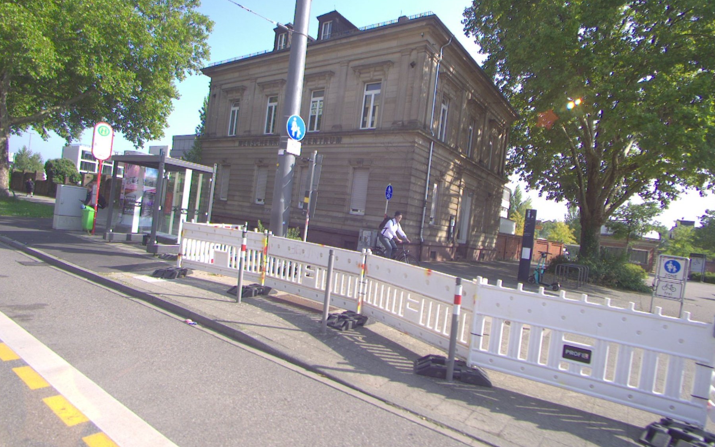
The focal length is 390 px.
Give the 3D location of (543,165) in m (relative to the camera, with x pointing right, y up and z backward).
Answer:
(13.67, 4.07, -28.45)

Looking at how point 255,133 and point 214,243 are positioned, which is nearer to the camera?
point 214,243

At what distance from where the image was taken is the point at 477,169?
73.3 ft

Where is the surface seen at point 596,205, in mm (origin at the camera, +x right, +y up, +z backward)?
(13537, 959, -21906)

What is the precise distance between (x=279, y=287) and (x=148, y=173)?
883cm

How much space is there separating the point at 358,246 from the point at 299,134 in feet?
27.6

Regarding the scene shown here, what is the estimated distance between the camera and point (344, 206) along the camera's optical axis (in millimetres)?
18376

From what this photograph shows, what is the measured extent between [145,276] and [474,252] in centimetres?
1914

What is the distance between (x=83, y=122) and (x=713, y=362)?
116ft

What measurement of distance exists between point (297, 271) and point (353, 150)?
12.3 metres

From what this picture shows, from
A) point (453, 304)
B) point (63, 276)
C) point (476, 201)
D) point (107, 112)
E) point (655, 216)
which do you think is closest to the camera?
point (453, 304)

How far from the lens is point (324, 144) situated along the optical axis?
762 inches

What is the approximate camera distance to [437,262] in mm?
18238

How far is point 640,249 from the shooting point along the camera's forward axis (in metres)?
38.9

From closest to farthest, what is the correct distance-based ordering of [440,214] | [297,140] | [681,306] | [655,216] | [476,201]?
[297,140] < [681,306] < [440,214] < [476,201] < [655,216]

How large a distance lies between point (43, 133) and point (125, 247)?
3119cm

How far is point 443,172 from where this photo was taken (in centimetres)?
1870

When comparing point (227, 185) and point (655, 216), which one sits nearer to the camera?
point (227, 185)

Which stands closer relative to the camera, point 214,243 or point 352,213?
point 214,243

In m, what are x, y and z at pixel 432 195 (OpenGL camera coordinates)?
(3.54, 1.25, -18.20)

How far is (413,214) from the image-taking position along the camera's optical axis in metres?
16.9

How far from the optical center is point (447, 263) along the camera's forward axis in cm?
1884

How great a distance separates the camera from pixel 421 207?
56.9 feet
